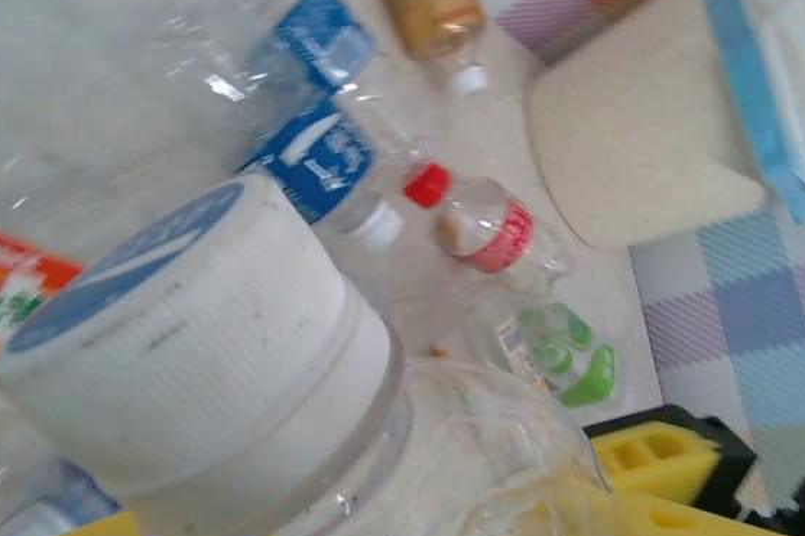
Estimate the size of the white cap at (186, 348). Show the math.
True size ≈ 3.5 cm
Opposite edges: (113, 252), (307, 506)
Size in the image = √((307 − 113)² + (506 − 252)²) = 320 px
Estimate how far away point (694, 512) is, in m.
0.077
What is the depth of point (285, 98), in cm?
27.7
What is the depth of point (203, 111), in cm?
27.9
